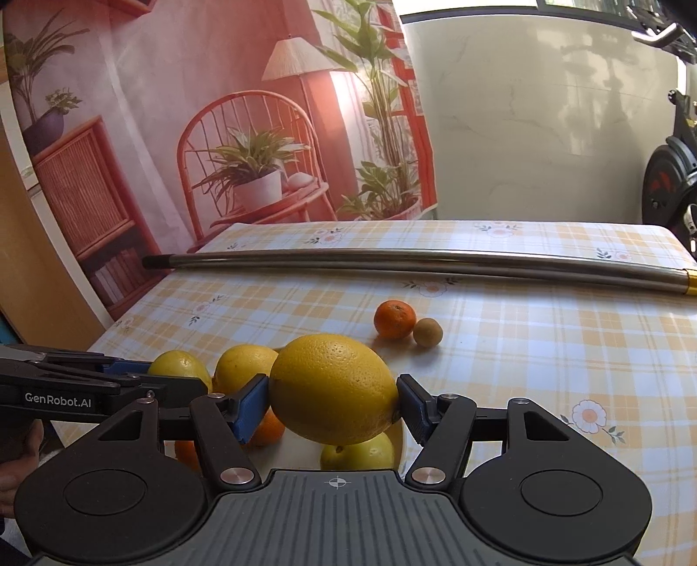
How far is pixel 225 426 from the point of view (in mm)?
79

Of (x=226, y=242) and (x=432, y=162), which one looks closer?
(x=226, y=242)

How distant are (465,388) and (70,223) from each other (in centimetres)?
83.5

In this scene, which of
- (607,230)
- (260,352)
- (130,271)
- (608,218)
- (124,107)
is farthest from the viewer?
(608,218)

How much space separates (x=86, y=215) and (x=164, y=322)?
42.8cm

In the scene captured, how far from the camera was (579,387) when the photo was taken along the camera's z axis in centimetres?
19.8

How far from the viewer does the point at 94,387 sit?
0.114m

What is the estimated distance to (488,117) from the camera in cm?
103.7

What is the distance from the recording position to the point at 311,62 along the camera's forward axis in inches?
29.17

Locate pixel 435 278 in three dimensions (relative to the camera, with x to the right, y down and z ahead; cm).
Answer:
(11.5, -3.1, 36.3)

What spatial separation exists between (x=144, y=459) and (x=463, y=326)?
28.7cm

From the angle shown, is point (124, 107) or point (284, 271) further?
point (124, 107)

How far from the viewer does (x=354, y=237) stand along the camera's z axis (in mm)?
503

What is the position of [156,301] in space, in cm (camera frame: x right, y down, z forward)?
(-31.2, -0.5, 50.6)

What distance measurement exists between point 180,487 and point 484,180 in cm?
144.7

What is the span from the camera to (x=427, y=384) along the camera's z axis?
25.3cm

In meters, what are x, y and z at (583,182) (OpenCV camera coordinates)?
(1.040, -0.514, 1.002)

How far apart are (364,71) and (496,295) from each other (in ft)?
2.988

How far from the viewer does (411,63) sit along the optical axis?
0.917 m

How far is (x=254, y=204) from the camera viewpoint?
0.834 meters

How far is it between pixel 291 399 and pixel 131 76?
0.832 metres

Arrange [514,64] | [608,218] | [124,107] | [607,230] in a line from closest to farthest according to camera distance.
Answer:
[607,230] → [124,107] → [514,64] → [608,218]

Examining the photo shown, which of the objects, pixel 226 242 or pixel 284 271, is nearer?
pixel 284 271
